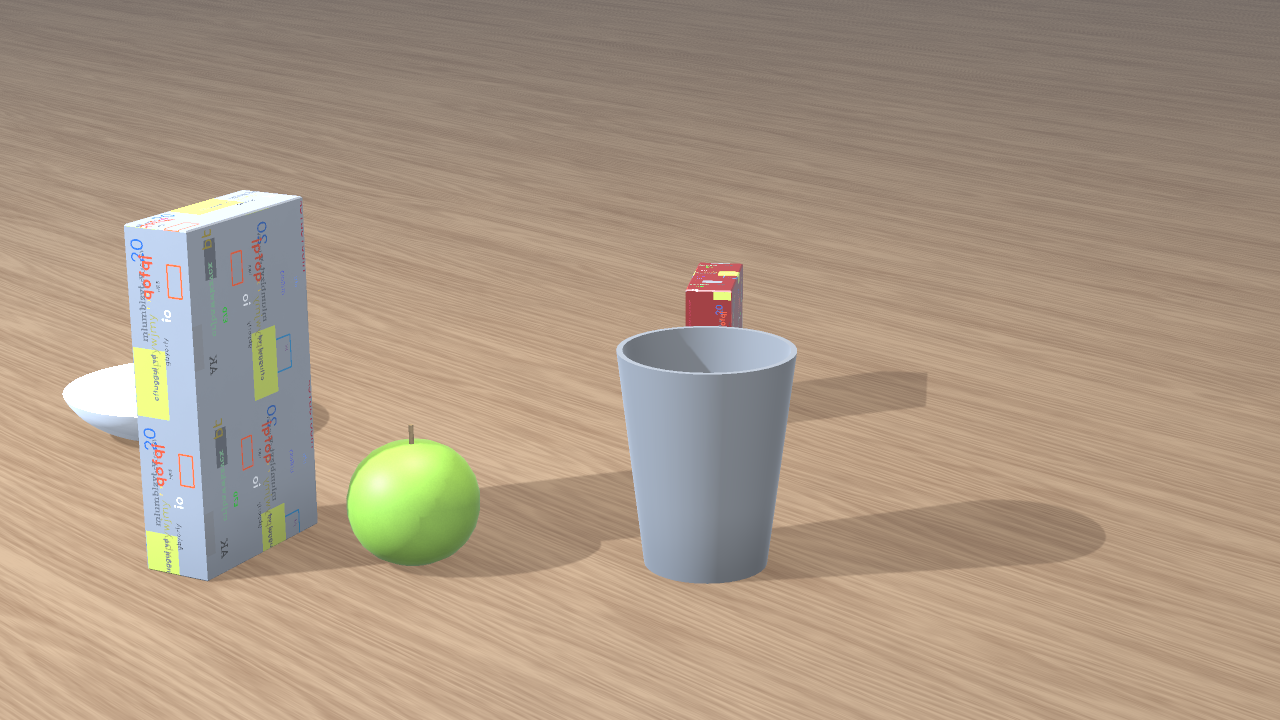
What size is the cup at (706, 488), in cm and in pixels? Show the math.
True size ≈ 13.7 cm
Edge pixels: (706, 326), (706, 583)
Size in pixels = 583 - 326 = 257 px
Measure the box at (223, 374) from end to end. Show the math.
True size ≈ 18.8 cm
Edge pixels: (212, 199), (236, 565)
Size in pixels = √((236 - 212)² + (565 - 199)²) = 367 px
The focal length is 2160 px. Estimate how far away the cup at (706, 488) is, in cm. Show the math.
Distance from the camera = focal length × true size / size in pixels = 2160 × 13.7 / 257 = 115.1 cm
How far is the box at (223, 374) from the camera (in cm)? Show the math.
Distance from the camera = focal length × true size / size in pixels = 2160 × 18.8 / 367 = 110.6 cm
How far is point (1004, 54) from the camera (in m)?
2.94
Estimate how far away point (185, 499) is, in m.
1.08
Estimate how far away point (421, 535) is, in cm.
108.2
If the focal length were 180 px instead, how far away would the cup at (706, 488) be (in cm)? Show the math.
Distance from the camera = focal length × true size / size in pixels = 180 × 13.7 / 257 = 9.6 cm
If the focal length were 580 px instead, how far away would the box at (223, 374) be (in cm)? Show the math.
Distance from the camera = focal length × true size / size in pixels = 580 × 18.8 / 367 = 29.7 cm
